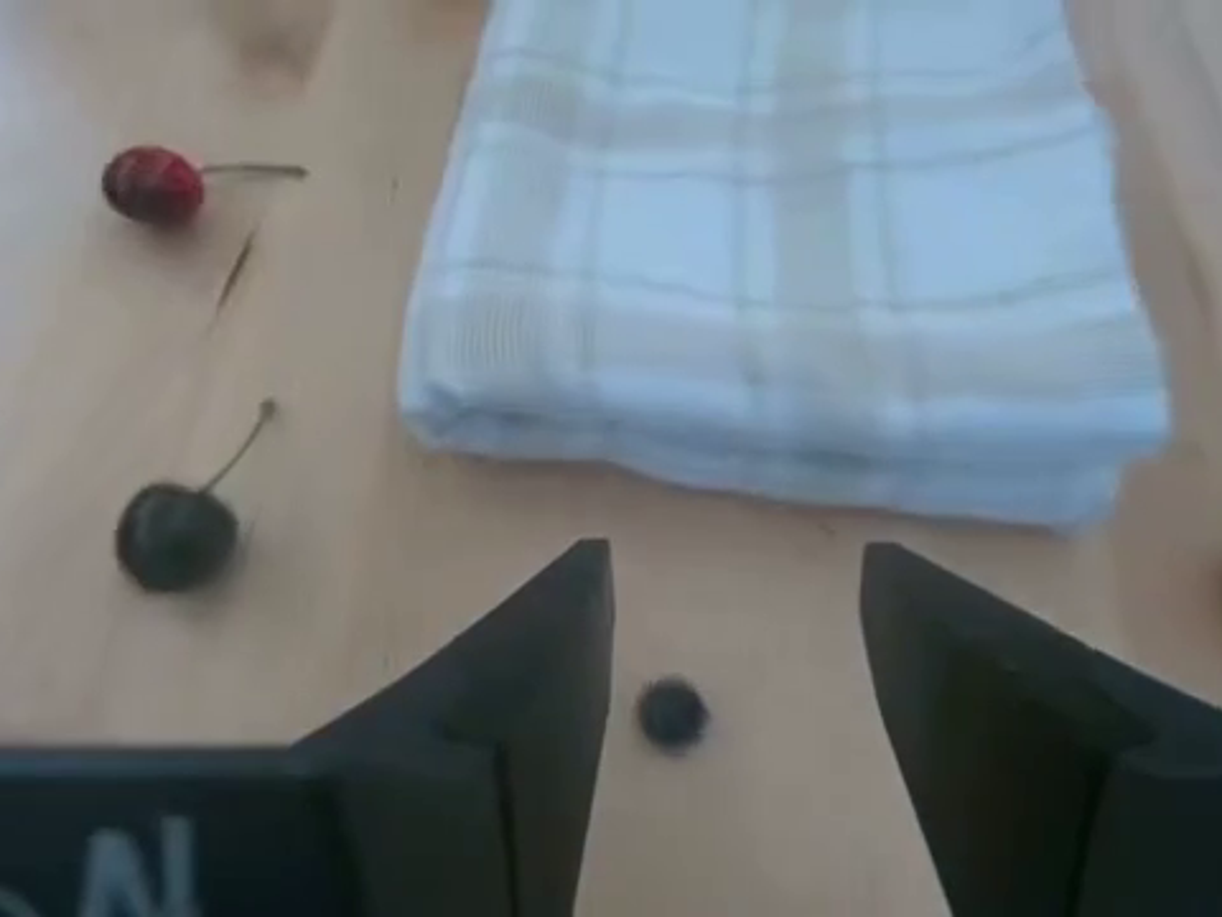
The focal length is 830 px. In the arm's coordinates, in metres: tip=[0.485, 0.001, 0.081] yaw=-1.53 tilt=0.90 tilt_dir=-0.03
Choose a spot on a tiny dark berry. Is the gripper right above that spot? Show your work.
Tiny dark berry: pixel (673, 714)
Spot straight below the gripper: (657, 738)
Gap right in the image ≈ 0.003 m
Gap up in the image ≈ 0.004 m
Image right, in the arm's axes = (cos(yaw), sin(yaw)) = (cos(-1.53), sin(-1.53)) = (0.041, -0.999)
Image up, in the arm's axes = (-sin(yaw), cos(yaw)) = (0.999, 0.041)
Move = gap right * image right + gap up * image up = 0.003 * (0.041, -0.999) + 0.004 * (0.999, 0.041) = (0.004, -0.003) m
Goal = tip + move = (0.485, 0.001) + (0.004, -0.003) = (0.489, -0.002) m
Length of the move = sqrt(0.004^2 + (-0.003)^2) = 0.005 m
Lined up (within 0.02 m)? 0.005 < 0.02, so yes
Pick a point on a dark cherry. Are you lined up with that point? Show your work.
Dark cherry: pixel (176, 538)
Spot straight below the gripper: (657, 738)
Gap right in the image ≈ -0.104 m
Gap up in the image ≈ 0.034 m
Image right, in the arm's axes = (cos(yaw), sin(yaw)) = (cos(-1.53), sin(-1.53)) = (0.041, -0.999)
Image up, in the arm's axes = (-sin(yaw), cos(yaw)) = (0.999, 0.041)
Move = gap right * image right + gap up * image up = -0.104 * (0.041, -0.999) + 0.034 * (0.999, 0.041) = (0.030, 0.105) m
Goal = tip + move = (0.485, 0.001) + (0.030, 0.105) = (0.515, 0.106) m
Length of the move = sqrt(0.030^2 + 0.105^2) = 0.109 m
Lined up (within 0.02 m)? 0.109 >= 0.02, so no
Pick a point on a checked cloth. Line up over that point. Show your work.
Checked cloth: pixel (787, 243)
Spot straight below the gripper: (657, 738)
Gap right in the image ≈ 0.027 m
Gap up in the image ≈ 0.106 m
Image right, in the arm's axes = (cos(yaw), sin(yaw)) = (cos(-1.53), sin(-1.53)) = (0.041, -0.999)
Image up, in the arm's axes = (-sin(yaw), cos(yaw)) = (0.999, 0.041)
Move = gap right * image right + gap up * image up = 0.027 * (0.041, -0.999) + 0.106 * (0.999, 0.041) = (0.107, -0.023) m
Goal = tip + move = (0.485, 0.001) + (0.107, -0.023) = (0.592, -0.022) m
Length of the move = sqrt(0.107^2 + (-0.023)^2) = 0.109 m
Lined up to begin with (within 0.02 m)? 0.109 >= 0.02, so no
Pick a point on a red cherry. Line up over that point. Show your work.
Red cherry: pixel (151, 179)
Spot straight below the gripper: (657, 738)
Gap right in the image ≈ -0.138 m
Gap up in the image ≈ 0.135 m
Image right, in the arm's axes = (cos(yaw), sin(yaw)) = (cos(-1.53), sin(-1.53)) = (0.041, -0.999)
Image up, in the arm's axes = (-sin(yaw), cos(yaw)) = (0.999, 0.041)
Move = gap right * image right + gap up * image up = -0.138 * (0.041, -0.999) + 0.135 * (0.999, 0.041) = (0.129, 0.143) m
Goal = tip + move = (0.485, 0.001) + (0.129, 0.143) = (0.614, 0.144) m
Length of the move = sqrt(0.129^2 + 0.143^2) = 0.193 m
Lined up to begin with (within 0.02 m)? 0.193 >= 0.02, so no
